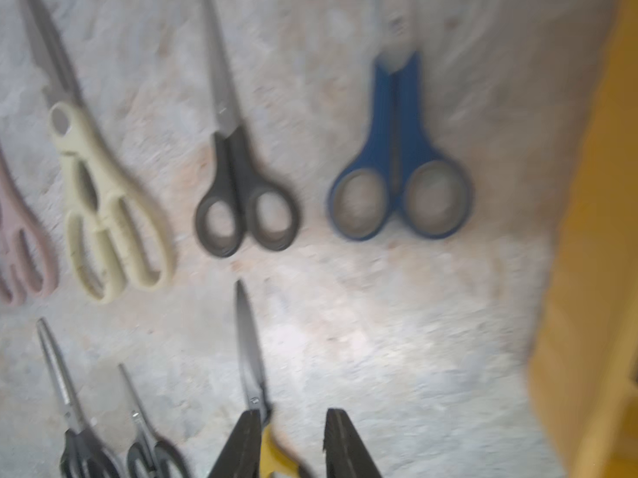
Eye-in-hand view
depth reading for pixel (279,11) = 15.1 cm
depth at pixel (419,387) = 17.4 cm
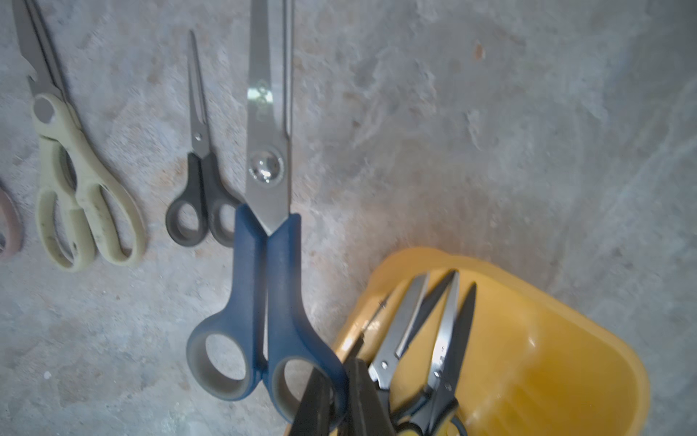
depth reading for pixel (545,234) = 18.0 cm
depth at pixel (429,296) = 18.6 cm
